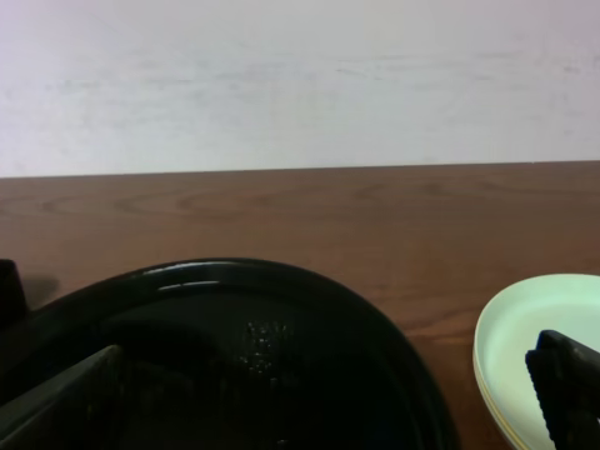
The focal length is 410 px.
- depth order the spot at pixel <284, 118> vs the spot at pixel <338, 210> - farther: the spot at pixel <284, 118>
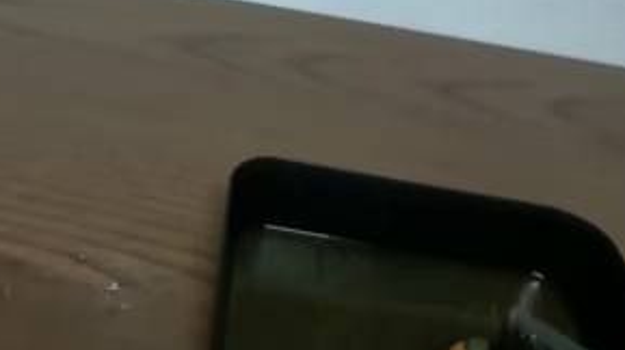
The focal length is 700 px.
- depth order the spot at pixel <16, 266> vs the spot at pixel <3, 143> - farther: the spot at pixel <3, 143>
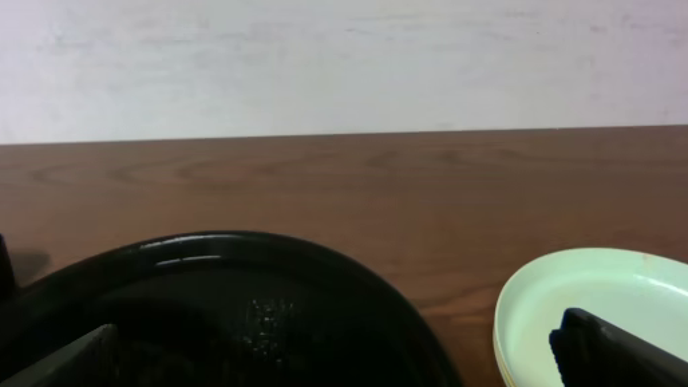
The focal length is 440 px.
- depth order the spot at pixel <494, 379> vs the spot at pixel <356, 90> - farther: the spot at pixel <356, 90>
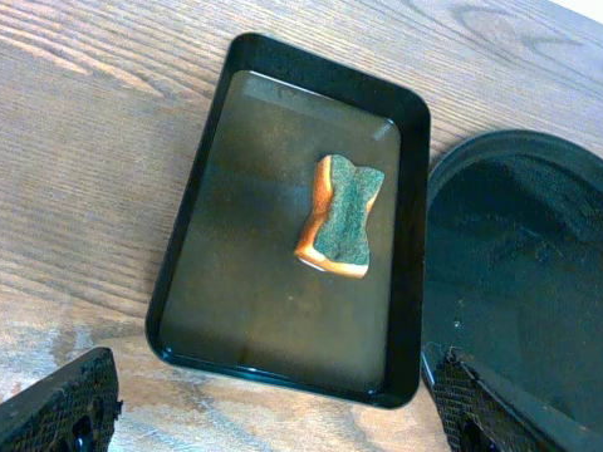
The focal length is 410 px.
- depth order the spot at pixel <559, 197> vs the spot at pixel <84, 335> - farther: the spot at pixel <559, 197>
